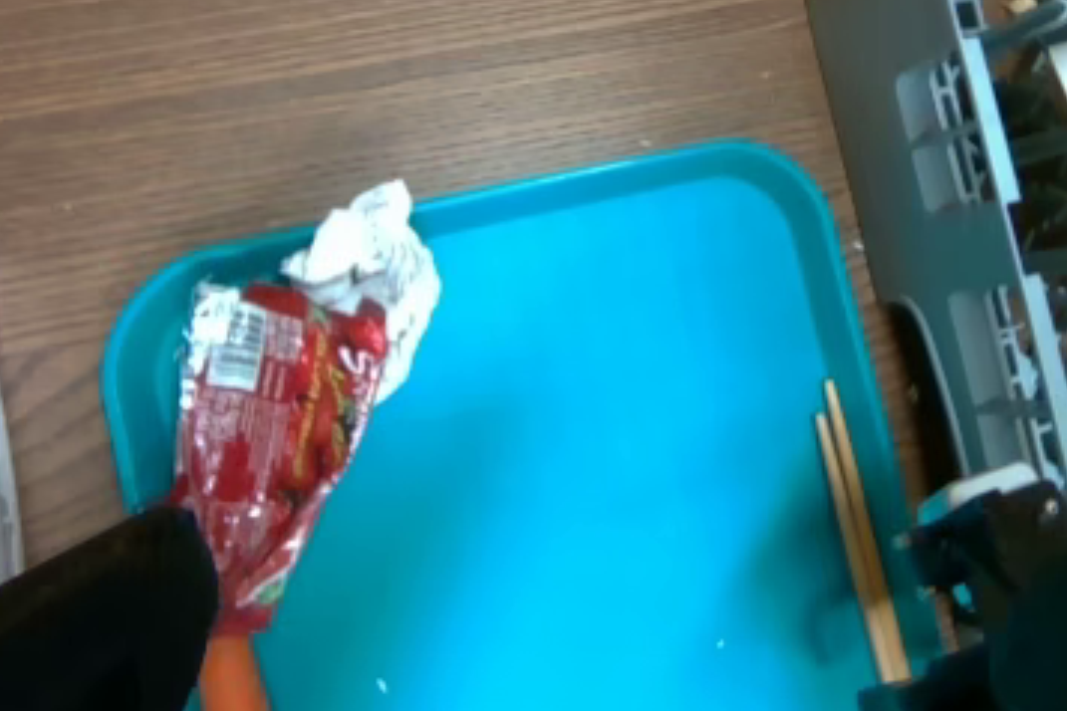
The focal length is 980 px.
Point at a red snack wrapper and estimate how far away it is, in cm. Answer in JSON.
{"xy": [285, 362], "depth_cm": 35.4}
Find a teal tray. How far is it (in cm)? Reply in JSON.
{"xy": [569, 590], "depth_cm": 40.4}
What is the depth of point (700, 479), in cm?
42.7
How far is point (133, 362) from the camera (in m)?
0.360
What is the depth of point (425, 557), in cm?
38.9
